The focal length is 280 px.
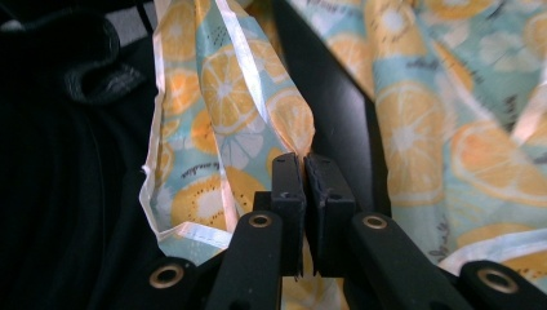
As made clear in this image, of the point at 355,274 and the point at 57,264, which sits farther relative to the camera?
the point at 57,264

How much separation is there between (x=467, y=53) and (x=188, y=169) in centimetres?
21.3

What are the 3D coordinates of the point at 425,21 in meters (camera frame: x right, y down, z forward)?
(0.121, -0.106, 0.221)

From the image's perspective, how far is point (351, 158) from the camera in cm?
13.4

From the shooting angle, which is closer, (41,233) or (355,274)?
(355,274)

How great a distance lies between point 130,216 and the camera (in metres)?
0.240

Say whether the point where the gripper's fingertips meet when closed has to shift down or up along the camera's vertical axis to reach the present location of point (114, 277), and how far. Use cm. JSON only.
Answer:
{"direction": "down", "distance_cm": 9.0}

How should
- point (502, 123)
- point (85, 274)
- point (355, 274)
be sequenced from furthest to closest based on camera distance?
point (85, 274), point (502, 123), point (355, 274)

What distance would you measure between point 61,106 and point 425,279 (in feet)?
1.062

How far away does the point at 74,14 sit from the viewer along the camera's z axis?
28.2 centimetres

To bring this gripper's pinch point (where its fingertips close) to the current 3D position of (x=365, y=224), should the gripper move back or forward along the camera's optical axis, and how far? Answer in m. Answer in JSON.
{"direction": "back", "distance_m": 0.045}

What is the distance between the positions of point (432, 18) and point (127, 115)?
0.966 feet

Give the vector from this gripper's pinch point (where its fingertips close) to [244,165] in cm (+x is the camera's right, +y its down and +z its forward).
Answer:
(-2.2, -0.1, 2.1)

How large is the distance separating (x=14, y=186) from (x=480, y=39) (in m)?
0.360

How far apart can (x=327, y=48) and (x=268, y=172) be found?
0.271 feet

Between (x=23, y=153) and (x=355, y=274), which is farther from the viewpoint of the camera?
(x=23, y=153)

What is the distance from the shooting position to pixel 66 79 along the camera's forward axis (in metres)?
0.277

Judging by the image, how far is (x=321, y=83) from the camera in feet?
0.504

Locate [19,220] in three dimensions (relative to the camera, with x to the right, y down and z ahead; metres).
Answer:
(-0.184, 0.048, 0.203)

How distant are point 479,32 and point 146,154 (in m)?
0.291

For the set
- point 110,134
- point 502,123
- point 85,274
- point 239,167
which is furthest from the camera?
point 110,134

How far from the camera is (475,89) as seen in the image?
18.5 centimetres

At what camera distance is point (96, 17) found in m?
0.295

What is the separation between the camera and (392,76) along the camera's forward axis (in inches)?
4.95

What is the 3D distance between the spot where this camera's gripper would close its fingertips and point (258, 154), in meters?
0.020

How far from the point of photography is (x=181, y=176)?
0.626ft

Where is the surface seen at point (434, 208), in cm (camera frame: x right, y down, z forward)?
(6.3, 2.1, 10.9)
